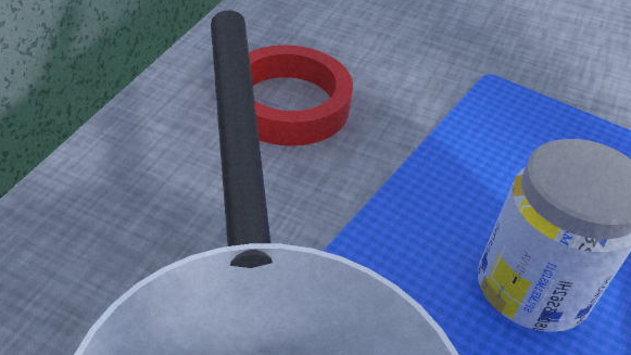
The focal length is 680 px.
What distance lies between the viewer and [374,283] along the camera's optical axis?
1.051ft

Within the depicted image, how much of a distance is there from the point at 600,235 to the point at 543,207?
3.0 centimetres

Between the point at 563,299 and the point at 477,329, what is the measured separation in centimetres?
5.5

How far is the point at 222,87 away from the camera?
1.268ft

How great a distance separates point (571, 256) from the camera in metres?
0.37

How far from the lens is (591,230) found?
355mm

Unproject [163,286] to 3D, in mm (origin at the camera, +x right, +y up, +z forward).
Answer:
(-72, -51, 314)

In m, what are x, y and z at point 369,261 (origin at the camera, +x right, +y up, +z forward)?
(0.036, -0.055, 0.448)

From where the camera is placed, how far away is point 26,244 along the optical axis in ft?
1.43

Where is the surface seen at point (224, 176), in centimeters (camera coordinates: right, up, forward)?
(-4.8, 0.1, 35.6)

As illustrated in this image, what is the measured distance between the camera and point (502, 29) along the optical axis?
67.4 cm

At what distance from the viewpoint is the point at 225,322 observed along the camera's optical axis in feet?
1.18

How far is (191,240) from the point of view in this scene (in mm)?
450

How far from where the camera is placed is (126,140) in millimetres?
516
